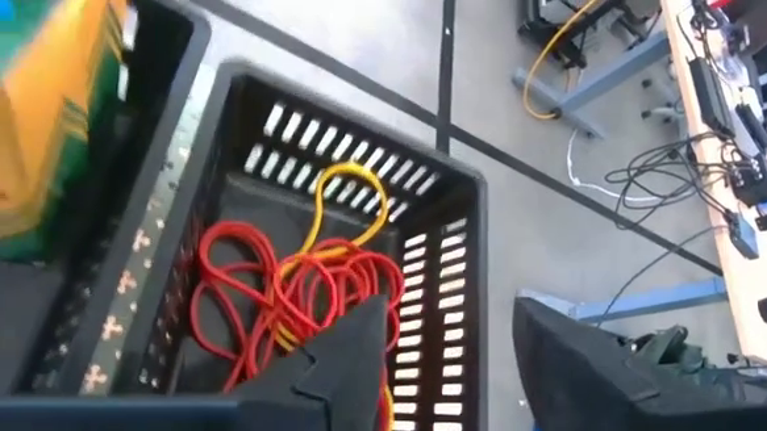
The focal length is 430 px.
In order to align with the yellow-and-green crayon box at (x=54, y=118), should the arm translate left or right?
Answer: left
